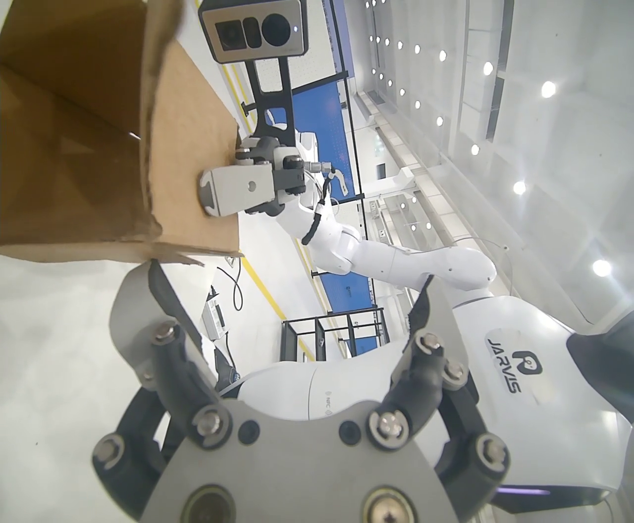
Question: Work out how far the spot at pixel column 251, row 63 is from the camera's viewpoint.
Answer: 16.2 cm

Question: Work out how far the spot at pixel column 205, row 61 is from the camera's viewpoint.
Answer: 193.7 cm

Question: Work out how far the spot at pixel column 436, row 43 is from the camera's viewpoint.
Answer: 434.6 cm

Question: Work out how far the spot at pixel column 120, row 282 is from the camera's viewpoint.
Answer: 32.6 cm

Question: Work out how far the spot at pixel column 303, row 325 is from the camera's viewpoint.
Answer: 306.6 cm

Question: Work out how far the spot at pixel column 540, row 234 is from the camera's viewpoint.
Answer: 356.3 cm

